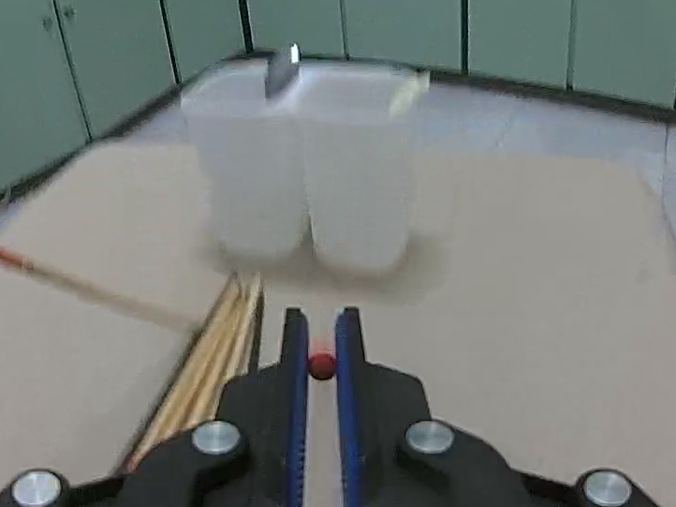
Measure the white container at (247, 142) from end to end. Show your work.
Real size ≈ 14.5 cm
Edges: (226, 67), (278, 258)
Size in pixels = √((278 - 226)² + (258 - 67)²) = 198 px
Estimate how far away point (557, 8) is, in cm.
160.5
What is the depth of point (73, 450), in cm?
28.2
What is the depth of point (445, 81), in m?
1.967
